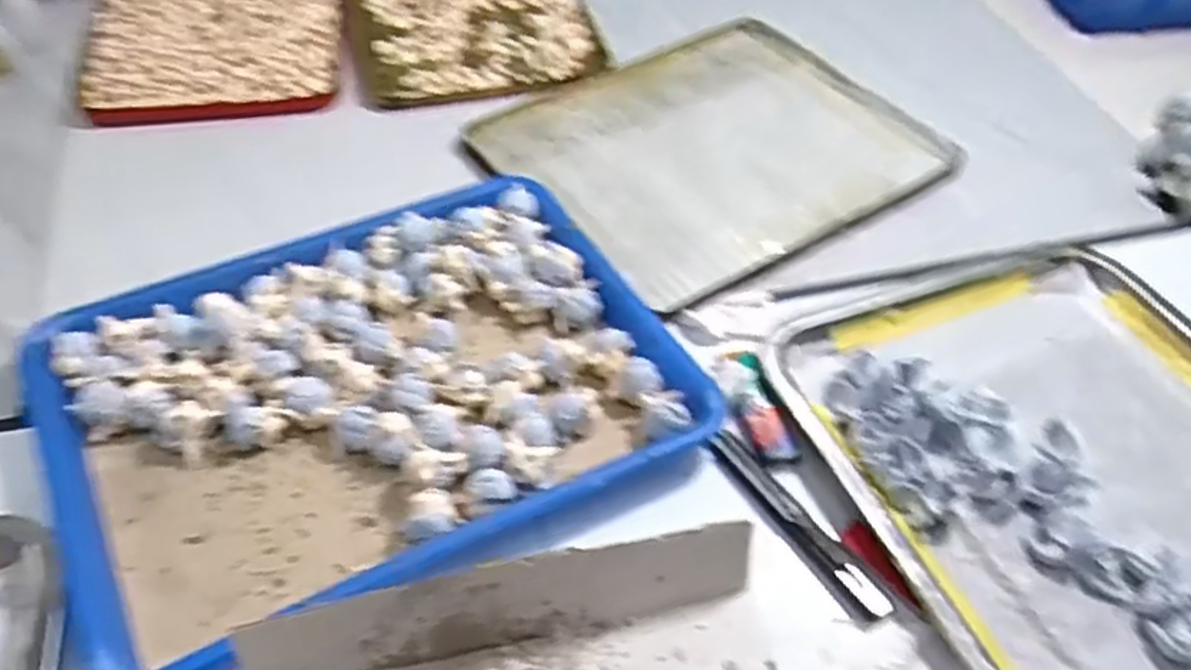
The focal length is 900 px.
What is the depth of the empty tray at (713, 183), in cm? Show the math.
Endpoints: (461, 133), (965, 158)
True size ~ 37.0 cm
Apparent size = sqrt((965 - 461)**2 + (158 - 133)**2) = 505 px
Distance = focal length * true size / apparent size = 900 * 37.0 / 505 = 65.9 cm
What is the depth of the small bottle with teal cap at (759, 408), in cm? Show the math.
Endpoints: (729, 352), (780, 464)
True size ~ 7.0 cm
Apparent size = sqrt((780 - 729)**2 + (464 - 352)**2) = 123 px
Distance = focal length * true size / apparent size = 900 * 7.0 / 123 = 51.2 cm
